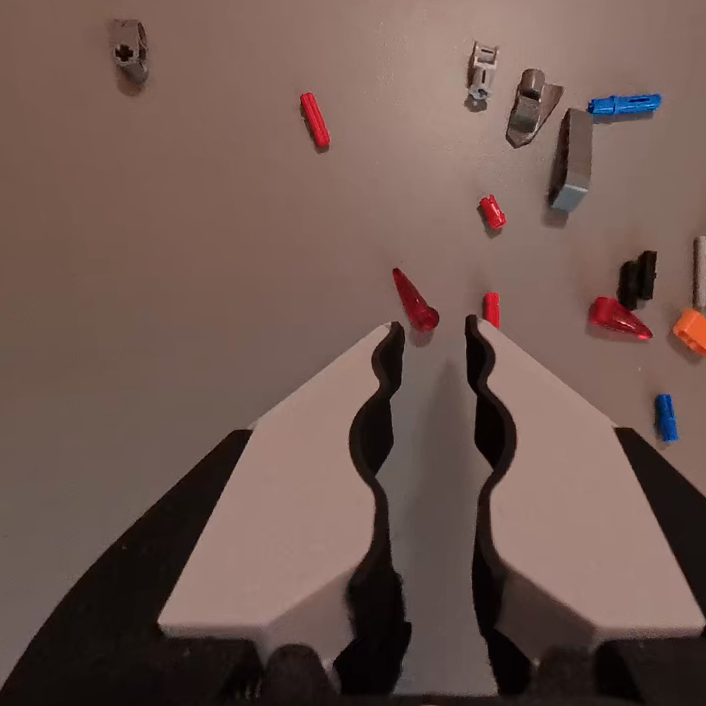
Operator: please estimate depth for point [541, 319]
Robot: ~16.7 cm
Operator: How far away from the viewer does point [103, 456] sit?
Robot: ~17.0 cm
Operator: From the camera, how far is point [588, 212]?
Robot: ~16.8 cm
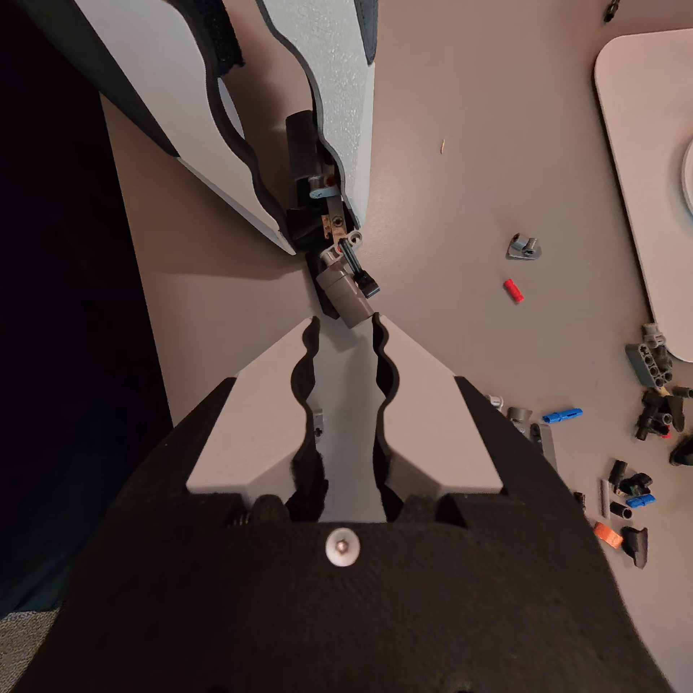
Operator: please estimate depth for point [433, 323]
Robot: ~17.6 cm
Operator: How far away from the viewer does point [70, 492] sit?
Robot: ~15.8 cm
Operator: From the camera, how far is point [161, 206]?
Robot: ~15.7 cm
